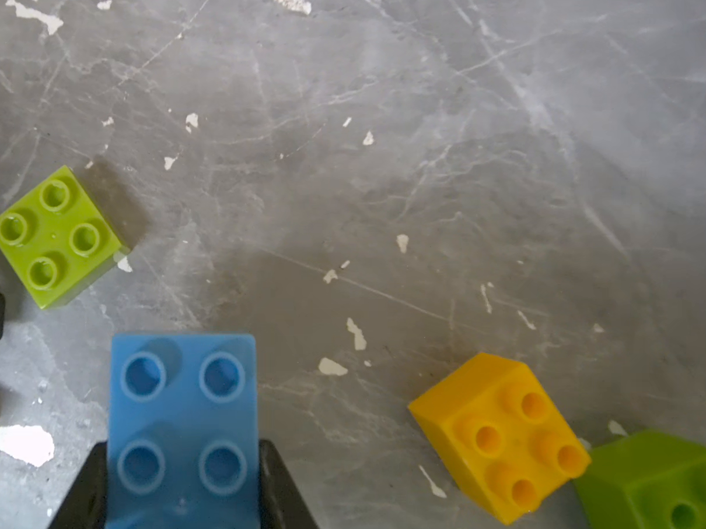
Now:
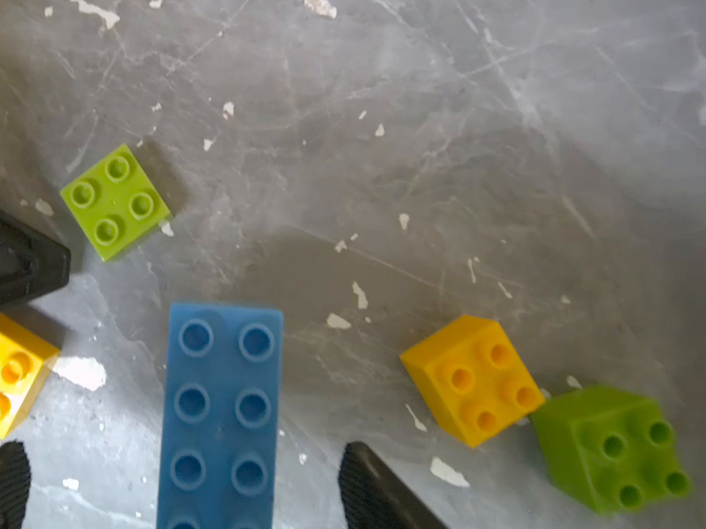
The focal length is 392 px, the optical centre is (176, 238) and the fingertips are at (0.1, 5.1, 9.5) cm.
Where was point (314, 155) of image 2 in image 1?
[293, 171]
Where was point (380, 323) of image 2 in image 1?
[382, 366]
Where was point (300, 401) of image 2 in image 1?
[291, 468]
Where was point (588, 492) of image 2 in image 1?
out of view
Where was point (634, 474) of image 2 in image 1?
out of view
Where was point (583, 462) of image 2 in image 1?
out of view
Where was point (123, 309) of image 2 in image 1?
[73, 363]
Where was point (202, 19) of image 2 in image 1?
[158, 20]
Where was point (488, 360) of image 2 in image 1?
[519, 414]
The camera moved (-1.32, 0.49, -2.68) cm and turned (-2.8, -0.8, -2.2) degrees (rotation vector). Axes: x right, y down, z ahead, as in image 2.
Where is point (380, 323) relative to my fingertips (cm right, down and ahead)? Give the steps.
Match in image 1: (382, 366)
Lens distortion: small
Without the rotation = (382, 366) rotated by (2.8, 0.8, 2.2) degrees = (381, 354)
Disparity in y = 354 - 323 = 31 px
Pixels from centre = 354 - 238 = 116 px
Depth = (focal length · move down - pixels from centre · move ahead) / disparity = (392 · 0.49 - 116 · (-2.68)) / 31 = (192.08 - (-310.88)) / 31 = 502.96 / 31 = 16.2 cm
Right of the camera ≈ 8.4 cm
Down from the camera ≈ 3.3 cm
From the fingertips = (right, down, depth) - fingertips = (8.4, 3.3, 16.2) - (0.1, 5.1, 9.5) = (8.3, -1.8, 6.7) cm
Between the fingers? no
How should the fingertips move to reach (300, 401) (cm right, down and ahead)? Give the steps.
Match in image 1: (291, 468)
Lens distortion: small
Without the rotation = (291, 468) rotated by (2.8, 0.8, 2.2) degrees = (285, 448)
Disparity in y = 448 - 401 = 47 px
Pixels from centre = 448 - 238 = 210 px
Depth = (focal length · move down - pixels from centre · move ahead) / disparity = (392 · 0.49 - 210 · (-2.68)) / 47 = (192.08 - (-562.8)) / 47 = 754.88 / 47 = 16.1 cm
Right of the camera ≈ 5.1 cm
Down from the camera ≈ 6.3 cm
From the fingertips = (right, down, depth) - fingertips = (5.1, 6.3, 16.1) - (0.1, 5.1, 9.5) = (5.0, 1.2, 6.6) cm
Between the fingers? no
